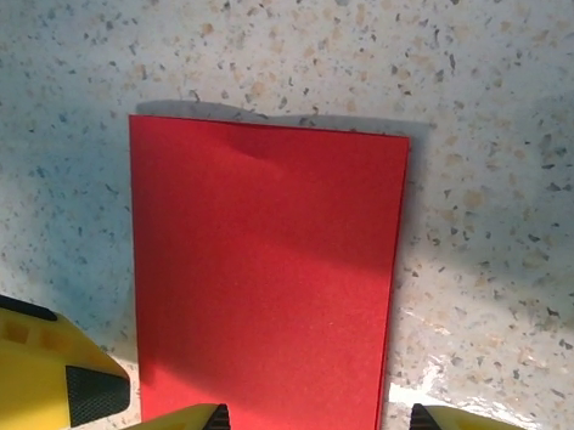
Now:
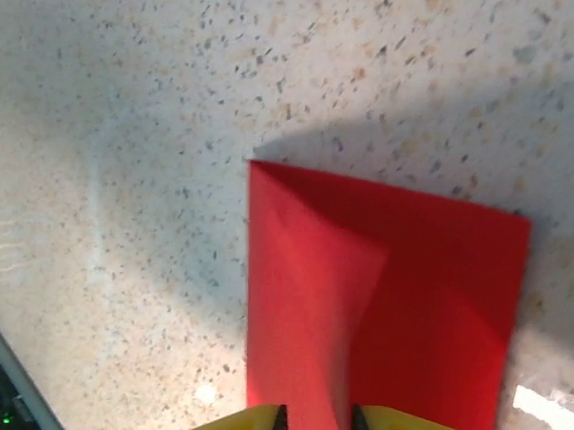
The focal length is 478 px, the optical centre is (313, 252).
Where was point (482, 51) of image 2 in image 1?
out of view
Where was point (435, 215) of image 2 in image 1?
[288, 145]
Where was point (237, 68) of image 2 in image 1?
[87, 36]
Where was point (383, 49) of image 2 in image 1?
[226, 4]
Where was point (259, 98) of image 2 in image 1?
[113, 63]
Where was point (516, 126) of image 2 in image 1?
[343, 58]
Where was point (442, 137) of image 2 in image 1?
[285, 76]
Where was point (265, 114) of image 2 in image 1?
[121, 77]
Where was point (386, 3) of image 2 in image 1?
out of view
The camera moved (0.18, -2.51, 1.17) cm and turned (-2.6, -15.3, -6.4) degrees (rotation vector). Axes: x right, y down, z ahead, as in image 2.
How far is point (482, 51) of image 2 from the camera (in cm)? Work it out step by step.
Match in image 1: out of view, so can't triangulate
Depth by eye ≈ 10.2 cm
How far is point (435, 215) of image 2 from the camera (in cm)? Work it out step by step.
Match in image 1: (288, 145)
Lens distortion: small
Corrected for the turn = (288, 145) rotated by (2.6, 15.3, 6.4) degrees = (431, 124)
Shift in y = 124 - 215 = -91 px
Pixels from centre = 124 - 252 = -128 px
Depth = (focal length × move down - pixels from centre × move ahead) / shift = (478 × (-2.51) - (-128) × 1.17) / (-91) = (-1199.78 - (-149.76)) / (-91) = -1050.02 / (-91) = 11.5 cm
